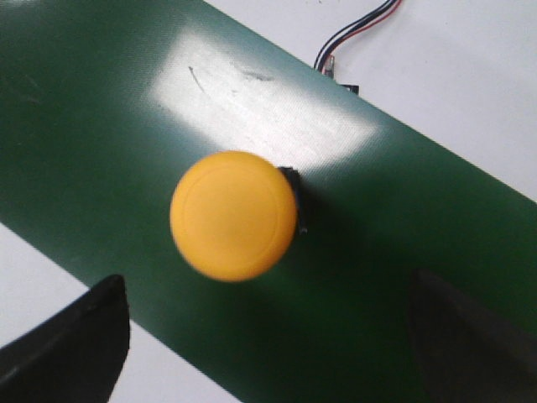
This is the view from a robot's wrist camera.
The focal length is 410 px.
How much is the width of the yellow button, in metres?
0.033 m
